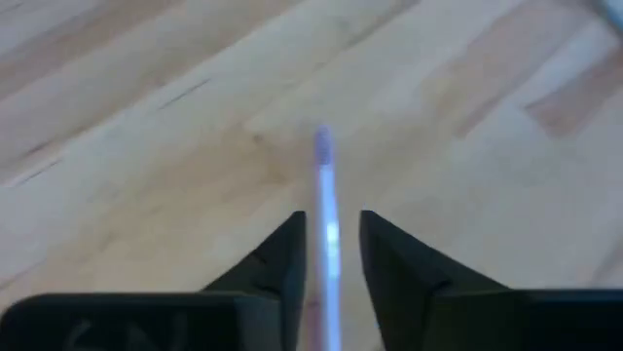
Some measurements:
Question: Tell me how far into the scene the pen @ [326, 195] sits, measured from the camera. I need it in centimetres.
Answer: 16.8 cm.

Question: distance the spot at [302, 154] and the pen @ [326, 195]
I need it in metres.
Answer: 0.026 m.

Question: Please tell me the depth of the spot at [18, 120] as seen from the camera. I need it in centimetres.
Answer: 16.6 cm.

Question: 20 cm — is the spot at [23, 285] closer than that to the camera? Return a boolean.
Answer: True

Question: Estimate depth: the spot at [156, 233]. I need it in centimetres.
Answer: 15.5 cm.

